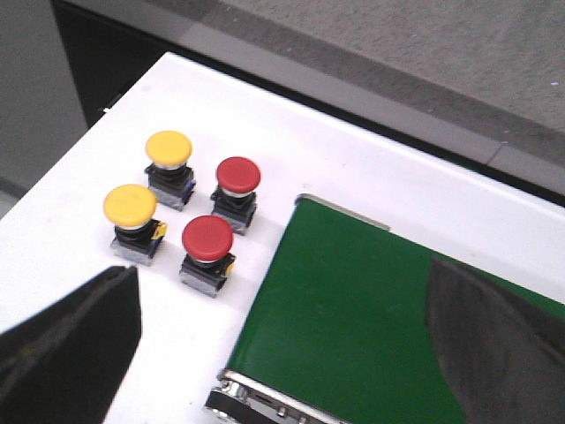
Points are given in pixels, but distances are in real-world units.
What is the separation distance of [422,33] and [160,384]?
427mm

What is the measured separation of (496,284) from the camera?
0.292ft

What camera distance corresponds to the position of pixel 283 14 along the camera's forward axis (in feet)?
1.55

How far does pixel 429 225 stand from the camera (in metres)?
0.46

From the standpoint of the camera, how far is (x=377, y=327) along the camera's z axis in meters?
0.31

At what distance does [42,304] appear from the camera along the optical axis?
1.137ft

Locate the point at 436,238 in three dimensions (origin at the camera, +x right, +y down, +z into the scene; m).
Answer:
(0.157, 0.048, 0.446)

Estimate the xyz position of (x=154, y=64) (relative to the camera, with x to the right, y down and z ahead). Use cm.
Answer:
(-17.3, -17.2, 58.3)

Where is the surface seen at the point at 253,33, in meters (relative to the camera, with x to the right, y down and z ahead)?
(-0.033, -0.178, 0.487)

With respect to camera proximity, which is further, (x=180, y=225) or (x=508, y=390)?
(x=180, y=225)

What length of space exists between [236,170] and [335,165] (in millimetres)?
156

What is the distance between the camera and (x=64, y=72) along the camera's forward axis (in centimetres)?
67.0

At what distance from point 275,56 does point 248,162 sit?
188 mm

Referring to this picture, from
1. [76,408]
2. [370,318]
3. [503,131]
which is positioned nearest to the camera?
[76,408]

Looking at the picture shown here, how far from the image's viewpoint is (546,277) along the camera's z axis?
44.1cm

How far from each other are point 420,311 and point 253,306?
0.407 ft

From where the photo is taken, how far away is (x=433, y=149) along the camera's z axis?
52.2 cm

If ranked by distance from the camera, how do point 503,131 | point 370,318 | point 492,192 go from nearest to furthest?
1. point 370,318
2. point 503,131
3. point 492,192

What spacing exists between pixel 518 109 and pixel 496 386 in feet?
1.41

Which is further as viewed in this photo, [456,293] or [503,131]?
[503,131]

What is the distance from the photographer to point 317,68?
49.0 cm
